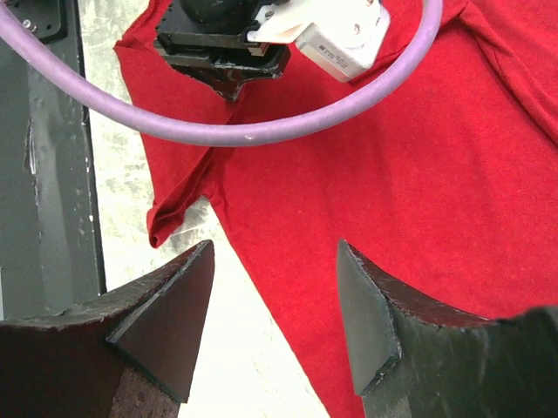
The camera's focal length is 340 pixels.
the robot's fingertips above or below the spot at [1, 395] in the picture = above
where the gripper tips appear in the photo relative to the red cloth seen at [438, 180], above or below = below
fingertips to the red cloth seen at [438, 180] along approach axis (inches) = 4.8
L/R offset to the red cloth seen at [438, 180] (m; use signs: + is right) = 0.134
